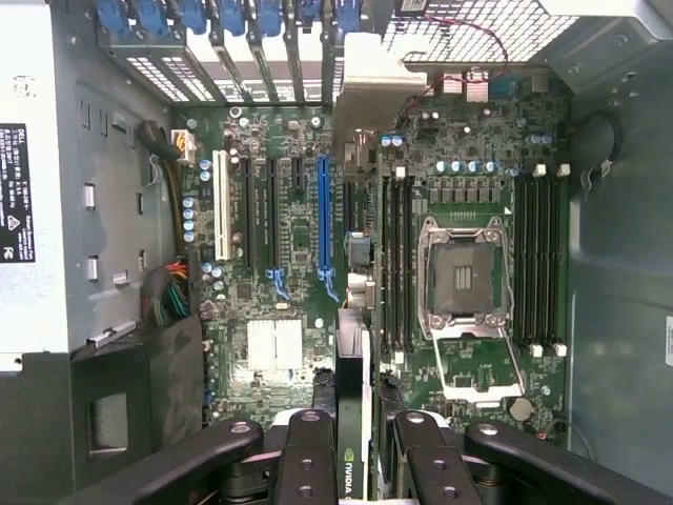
* **farther item, the processor socket vs point (280, 53):** the processor socket
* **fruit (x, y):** no fruit visible
* **point (207, 288) distance from point (241, 240):** 4.9 cm
* **camera-to-point (402, 142) distance:** 33.8 cm
